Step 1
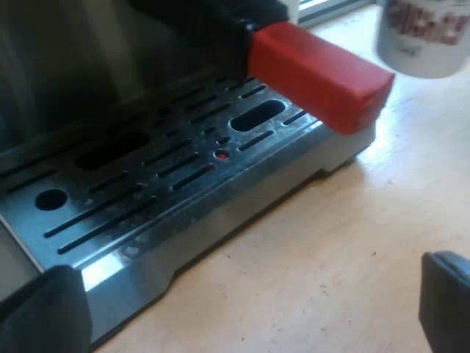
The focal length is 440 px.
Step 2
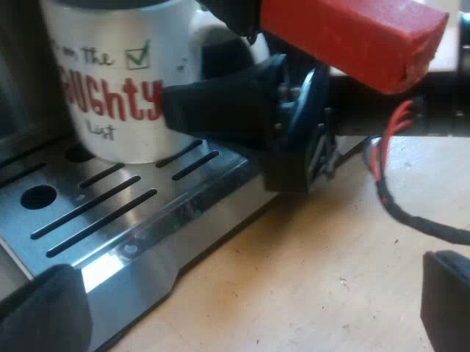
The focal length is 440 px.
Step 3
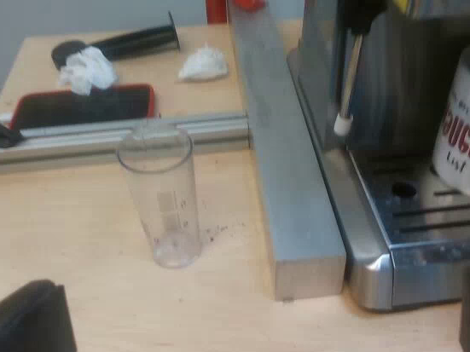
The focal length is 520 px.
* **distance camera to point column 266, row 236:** 16.1 inches
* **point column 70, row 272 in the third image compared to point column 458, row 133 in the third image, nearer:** Point column 458, row 133 in the third image
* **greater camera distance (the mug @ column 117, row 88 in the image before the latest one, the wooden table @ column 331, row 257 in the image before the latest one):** The wooden table
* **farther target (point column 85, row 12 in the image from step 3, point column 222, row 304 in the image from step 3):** Point column 85, row 12 in the image from step 3
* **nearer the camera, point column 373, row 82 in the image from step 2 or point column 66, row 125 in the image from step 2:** Point column 373, row 82 in the image from step 2
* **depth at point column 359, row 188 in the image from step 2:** 13.5 inches
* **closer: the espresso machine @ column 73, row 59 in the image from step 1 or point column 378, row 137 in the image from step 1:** The espresso machine @ column 73, row 59 in the image from step 1
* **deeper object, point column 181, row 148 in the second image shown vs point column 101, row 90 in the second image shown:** Point column 181, row 148 in the second image shown
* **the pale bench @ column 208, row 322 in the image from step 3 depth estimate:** 15.0 inches
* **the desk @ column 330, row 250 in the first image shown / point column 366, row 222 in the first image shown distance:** 1.8 inches
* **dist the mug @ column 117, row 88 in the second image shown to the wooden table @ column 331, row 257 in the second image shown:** 6.7 inches
